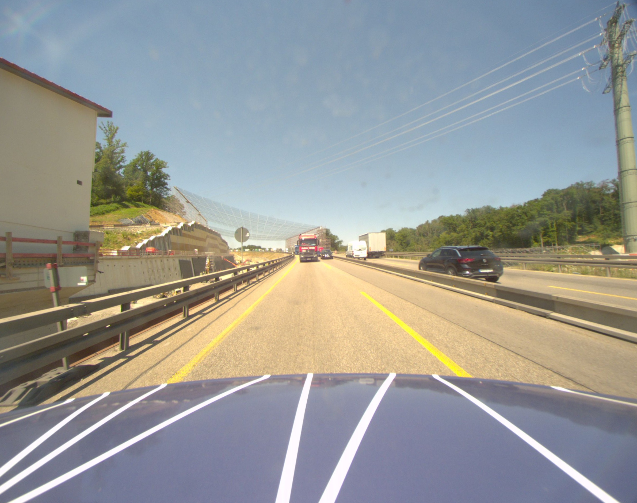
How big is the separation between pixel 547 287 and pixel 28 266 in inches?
726

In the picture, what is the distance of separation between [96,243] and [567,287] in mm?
19118

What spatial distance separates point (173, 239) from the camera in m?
72.7

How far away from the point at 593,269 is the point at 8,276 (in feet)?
76.9

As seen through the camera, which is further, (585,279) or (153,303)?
(585,279)

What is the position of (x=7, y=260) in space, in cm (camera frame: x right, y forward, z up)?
(-974, 730, -29)

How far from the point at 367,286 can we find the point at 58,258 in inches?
477

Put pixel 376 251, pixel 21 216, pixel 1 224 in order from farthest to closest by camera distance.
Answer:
pixel 376 251 → pixel 21 216 → pixel 1 224

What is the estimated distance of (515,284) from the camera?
26.2 ft

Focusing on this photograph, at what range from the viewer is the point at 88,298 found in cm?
3464

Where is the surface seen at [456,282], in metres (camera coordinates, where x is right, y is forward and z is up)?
(4.52, 8.17, -1.04)

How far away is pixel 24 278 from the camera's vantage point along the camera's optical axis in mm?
7909

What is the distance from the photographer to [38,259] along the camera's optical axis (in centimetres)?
824

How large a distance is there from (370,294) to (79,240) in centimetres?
1253

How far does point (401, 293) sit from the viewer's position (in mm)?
8913

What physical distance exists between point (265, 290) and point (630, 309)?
10.7 m

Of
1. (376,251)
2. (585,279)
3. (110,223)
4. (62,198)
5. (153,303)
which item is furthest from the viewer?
(110,223)

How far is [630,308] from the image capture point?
614 cm

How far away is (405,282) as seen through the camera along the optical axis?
11449 mm

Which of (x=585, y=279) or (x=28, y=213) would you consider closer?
(x=28, y=213)

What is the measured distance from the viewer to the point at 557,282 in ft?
33.2

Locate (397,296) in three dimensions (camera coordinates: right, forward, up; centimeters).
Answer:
(272, 853, -155)

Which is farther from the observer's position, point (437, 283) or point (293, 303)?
point (437, 283)
